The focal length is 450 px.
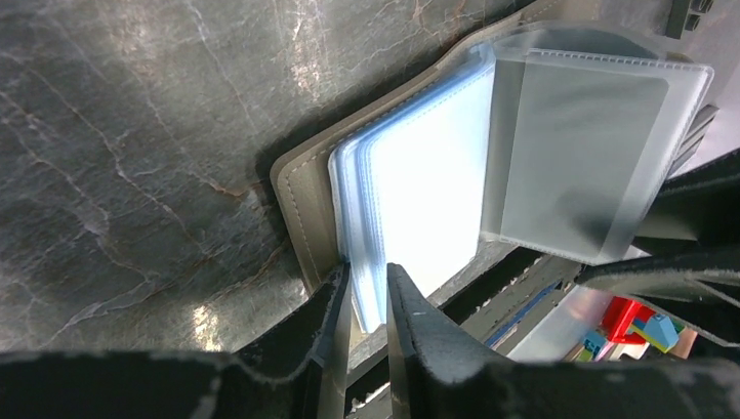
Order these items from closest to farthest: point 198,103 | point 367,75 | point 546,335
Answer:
1. point 198,103
2. point 367,75
3. point 546,335

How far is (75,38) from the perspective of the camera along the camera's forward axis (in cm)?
7.2

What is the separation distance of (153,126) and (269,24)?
0.032m

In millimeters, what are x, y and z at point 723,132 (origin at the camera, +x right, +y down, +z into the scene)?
(515, -112, 640)

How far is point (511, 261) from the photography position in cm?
31.4

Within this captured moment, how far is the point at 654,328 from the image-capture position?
77.4 centimetres

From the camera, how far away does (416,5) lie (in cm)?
12.1

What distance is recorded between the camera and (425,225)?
0.158 meters

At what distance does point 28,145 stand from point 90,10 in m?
0.025

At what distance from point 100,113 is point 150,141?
0.010 metres

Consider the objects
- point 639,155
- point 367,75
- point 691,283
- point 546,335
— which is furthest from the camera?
point 546,335

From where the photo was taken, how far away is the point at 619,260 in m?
0.169

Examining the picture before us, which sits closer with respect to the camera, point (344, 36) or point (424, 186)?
point (344, 36)

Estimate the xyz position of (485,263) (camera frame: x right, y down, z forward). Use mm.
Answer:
(67, 32, 256)

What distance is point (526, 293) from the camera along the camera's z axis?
352mm

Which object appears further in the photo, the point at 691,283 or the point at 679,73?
the point at 691,283

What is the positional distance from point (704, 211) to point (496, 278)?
0.460 ft

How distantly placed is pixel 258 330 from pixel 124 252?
55 millimetres

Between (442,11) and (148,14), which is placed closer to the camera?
(148,14)

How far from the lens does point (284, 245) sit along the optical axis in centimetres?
12.9

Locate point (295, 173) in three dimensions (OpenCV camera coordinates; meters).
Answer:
(-0.019, -0.009, 0.112)

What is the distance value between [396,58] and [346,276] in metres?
0.064

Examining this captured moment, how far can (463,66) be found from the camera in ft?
0.457
